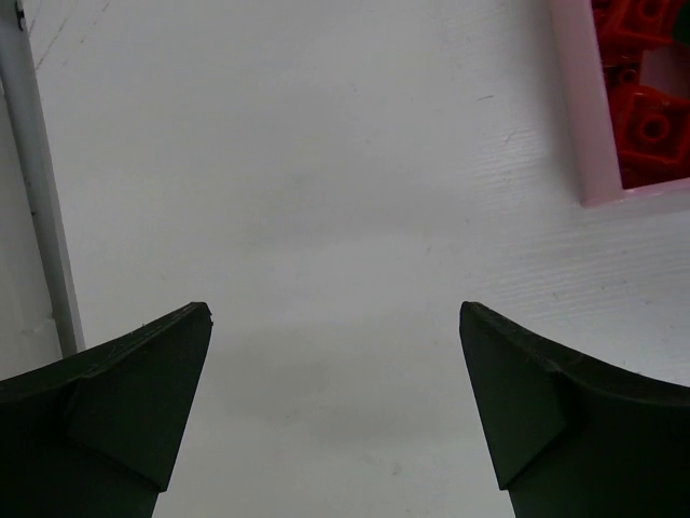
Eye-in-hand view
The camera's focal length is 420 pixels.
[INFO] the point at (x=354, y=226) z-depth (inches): 13.0
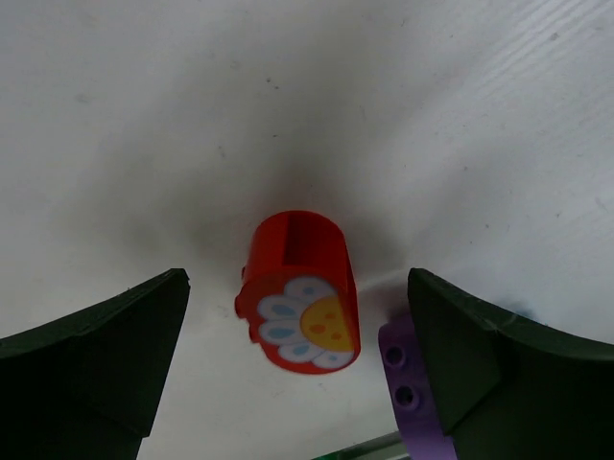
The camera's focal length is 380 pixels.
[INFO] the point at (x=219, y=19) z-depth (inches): 4.1
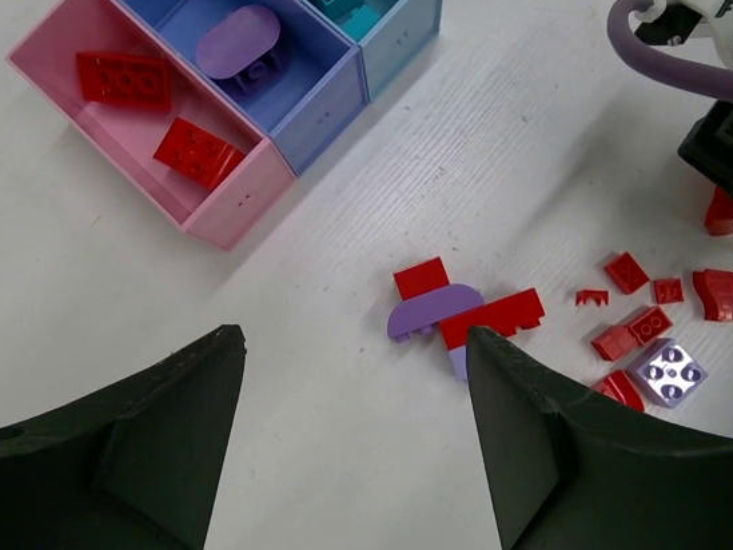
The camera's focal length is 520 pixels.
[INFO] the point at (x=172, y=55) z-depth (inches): 12.4
